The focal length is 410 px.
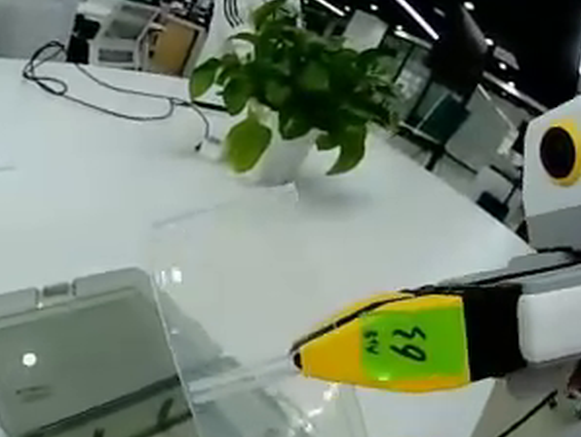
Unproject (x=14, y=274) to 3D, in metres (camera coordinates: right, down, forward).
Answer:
(-0.234, 0.040, 0.290)

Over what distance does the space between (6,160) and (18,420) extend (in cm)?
38.5

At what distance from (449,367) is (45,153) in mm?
557

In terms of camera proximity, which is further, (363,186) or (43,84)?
(363,186)

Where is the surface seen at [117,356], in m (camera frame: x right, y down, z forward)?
(-0.116, 0.090, 0.247)

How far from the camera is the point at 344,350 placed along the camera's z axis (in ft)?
0.355

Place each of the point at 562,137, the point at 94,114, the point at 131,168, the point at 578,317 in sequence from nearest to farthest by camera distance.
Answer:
the point at 578,317 → the point at 562,137 → the point at 131,168 → the point at 94,114

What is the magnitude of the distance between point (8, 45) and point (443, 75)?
5.968 feet

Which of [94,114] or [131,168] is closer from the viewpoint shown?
[131,168]

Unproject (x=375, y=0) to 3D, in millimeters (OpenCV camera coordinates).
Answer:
(1158, -3040, 5048)

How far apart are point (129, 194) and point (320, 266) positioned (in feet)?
0.866

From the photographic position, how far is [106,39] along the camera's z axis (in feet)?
7.938

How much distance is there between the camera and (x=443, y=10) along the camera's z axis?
15.164 ft

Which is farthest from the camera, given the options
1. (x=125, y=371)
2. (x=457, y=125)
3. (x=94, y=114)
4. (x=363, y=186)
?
(x=457, y=125)

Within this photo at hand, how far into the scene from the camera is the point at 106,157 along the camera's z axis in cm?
54.8

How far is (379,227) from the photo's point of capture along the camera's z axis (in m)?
0.775

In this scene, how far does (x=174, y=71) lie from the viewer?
14.062ft

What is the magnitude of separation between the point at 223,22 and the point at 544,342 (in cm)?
148.9

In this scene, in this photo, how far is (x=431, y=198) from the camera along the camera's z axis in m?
1.265

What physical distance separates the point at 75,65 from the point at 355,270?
0.895m

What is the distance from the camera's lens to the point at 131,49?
2619mm

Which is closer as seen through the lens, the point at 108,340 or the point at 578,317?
the point at 578,317

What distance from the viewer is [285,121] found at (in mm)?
642
